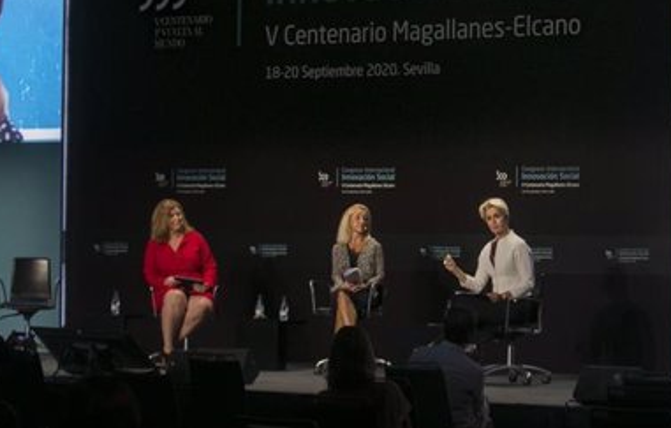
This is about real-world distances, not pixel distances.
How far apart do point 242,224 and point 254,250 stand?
24cm

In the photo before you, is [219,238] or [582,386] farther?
[219,238]

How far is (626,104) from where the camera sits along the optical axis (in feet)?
37.7

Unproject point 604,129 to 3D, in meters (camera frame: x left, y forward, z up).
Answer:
(-1.97, 11.58, 0.62)

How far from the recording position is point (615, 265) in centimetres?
1148

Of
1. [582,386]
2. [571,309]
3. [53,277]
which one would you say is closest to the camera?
[582,386]

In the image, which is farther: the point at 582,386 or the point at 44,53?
the point at 44,53

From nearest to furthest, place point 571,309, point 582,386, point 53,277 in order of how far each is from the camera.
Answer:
point 582,386, point 571,309, point 53,277

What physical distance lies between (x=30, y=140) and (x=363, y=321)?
10.9ft

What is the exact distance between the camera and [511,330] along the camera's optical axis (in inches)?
415

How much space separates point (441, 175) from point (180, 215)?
203 cm

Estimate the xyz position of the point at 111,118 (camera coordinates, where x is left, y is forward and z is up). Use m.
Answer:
(1.85, 13.31, 0.79)

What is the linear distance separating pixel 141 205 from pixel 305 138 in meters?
1.54

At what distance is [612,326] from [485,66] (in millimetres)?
2187

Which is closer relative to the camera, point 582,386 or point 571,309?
point 582,386

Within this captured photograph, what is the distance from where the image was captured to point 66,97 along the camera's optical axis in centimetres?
1346

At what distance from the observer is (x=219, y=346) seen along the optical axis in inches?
504

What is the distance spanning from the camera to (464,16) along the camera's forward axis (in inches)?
476

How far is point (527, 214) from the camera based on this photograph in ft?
38.7

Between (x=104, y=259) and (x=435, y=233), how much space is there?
114 inches

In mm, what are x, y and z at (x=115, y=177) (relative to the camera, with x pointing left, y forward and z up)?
(1816, 13287, 308)

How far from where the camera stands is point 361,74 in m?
12.5

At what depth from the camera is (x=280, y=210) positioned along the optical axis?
1266 centimetres
